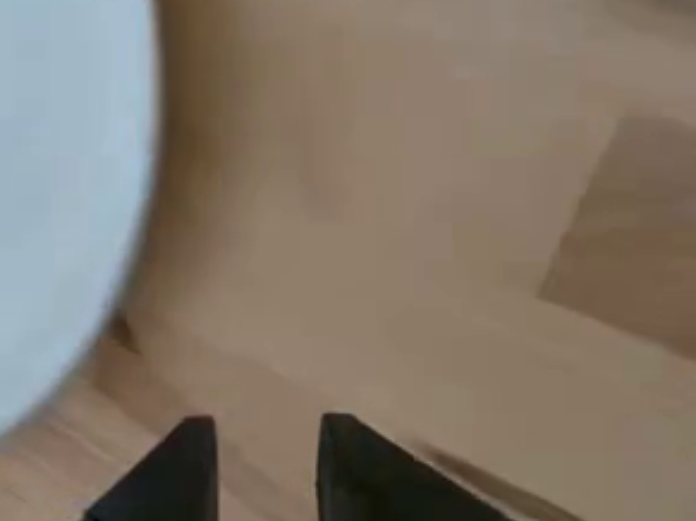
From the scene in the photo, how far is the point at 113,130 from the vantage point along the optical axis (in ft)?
0.643

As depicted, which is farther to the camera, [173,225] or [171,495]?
[173,225]

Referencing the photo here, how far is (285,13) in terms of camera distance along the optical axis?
0.195 meters

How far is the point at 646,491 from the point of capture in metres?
0.183

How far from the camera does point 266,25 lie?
19.6 cm

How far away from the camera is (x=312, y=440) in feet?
0.670

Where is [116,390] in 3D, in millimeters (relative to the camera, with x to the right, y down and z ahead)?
(-69, 38, 220)

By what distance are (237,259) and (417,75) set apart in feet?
0.209

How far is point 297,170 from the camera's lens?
7.79 inches

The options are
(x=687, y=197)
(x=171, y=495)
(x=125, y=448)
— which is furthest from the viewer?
(x=125, y=448)

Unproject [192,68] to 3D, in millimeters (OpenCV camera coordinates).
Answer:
(-41, -50, 203)

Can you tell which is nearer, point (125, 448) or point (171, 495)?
point (171, 495)

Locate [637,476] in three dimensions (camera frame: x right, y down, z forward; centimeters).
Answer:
(6.3, 4.9, 18.3)

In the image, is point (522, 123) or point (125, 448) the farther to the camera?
point (125, 448)

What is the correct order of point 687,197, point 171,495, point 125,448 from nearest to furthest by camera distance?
1. point 171,495
2. point 687,197
3. point 125,448

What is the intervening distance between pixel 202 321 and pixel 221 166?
4.2cm

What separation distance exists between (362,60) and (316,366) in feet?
0.250

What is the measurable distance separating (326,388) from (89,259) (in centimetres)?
7.2

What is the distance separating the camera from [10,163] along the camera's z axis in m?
0.215

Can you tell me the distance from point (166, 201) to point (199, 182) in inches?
0.46

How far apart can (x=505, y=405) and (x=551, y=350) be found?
0.66 inches

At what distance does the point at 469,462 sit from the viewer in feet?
0.634

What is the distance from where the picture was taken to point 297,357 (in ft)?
0.666
